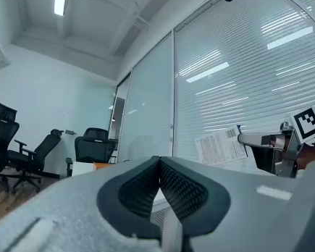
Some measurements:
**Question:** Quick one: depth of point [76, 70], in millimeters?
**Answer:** 1989mm from the camera.

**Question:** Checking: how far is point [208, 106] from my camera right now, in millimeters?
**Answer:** I'd say 656mm.

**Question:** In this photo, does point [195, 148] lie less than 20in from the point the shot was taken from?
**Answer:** no

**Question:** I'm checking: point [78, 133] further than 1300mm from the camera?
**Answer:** yes

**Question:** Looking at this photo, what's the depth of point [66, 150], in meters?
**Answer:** It's roughly 1.870m from the lens.

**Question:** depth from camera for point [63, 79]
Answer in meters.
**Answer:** 1.826m or so.

